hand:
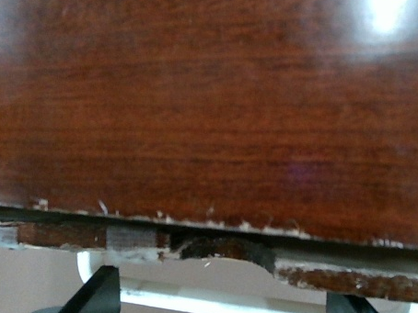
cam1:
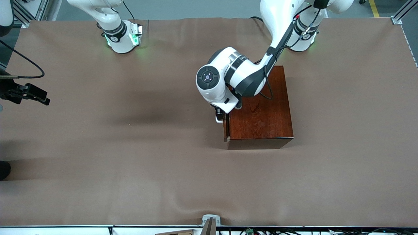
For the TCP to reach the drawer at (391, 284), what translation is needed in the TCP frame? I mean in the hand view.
0.052 meters right, 0.029 meters up and 0.060 meters back in the hand's frame.
